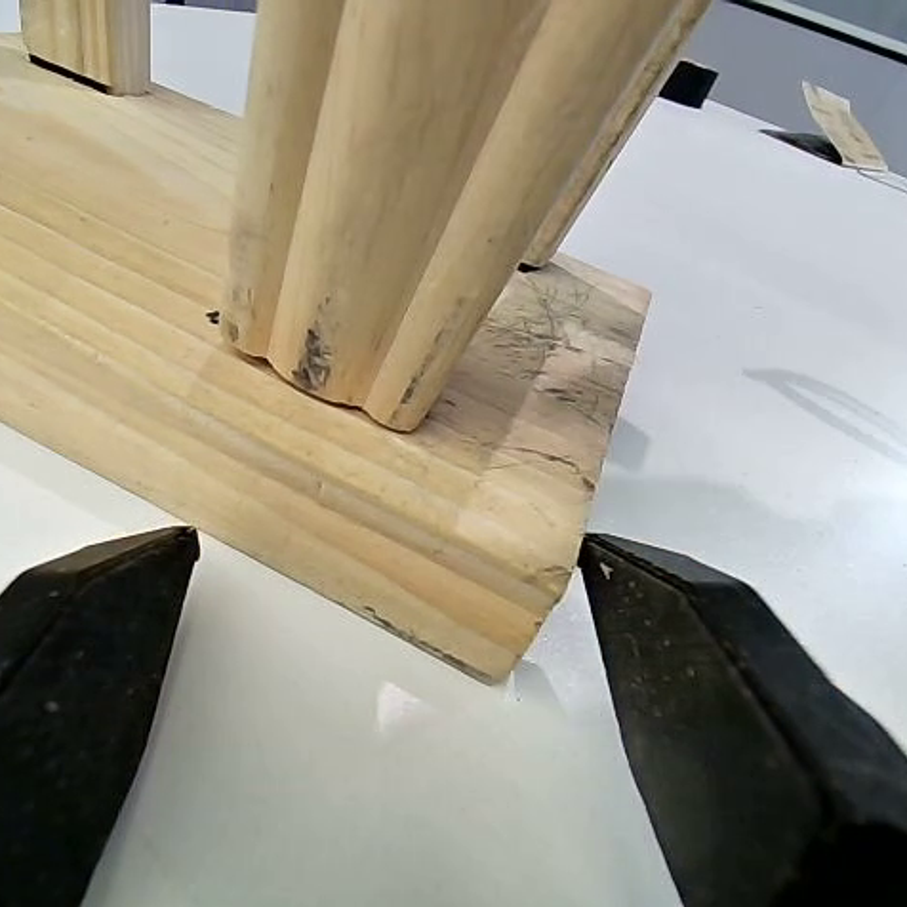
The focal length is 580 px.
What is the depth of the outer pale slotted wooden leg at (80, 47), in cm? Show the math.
True size: about 4.0 cm
Opposite edges: (27, 47), (149, 47)
Size in the image = 149 - 27 = 122 px
Depth = focal length * true size / size in the image = 580 * 4.0 / 122 = 19.0 cm
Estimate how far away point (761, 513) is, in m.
0.16
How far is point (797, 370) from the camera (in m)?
0.24
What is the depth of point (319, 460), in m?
0.10
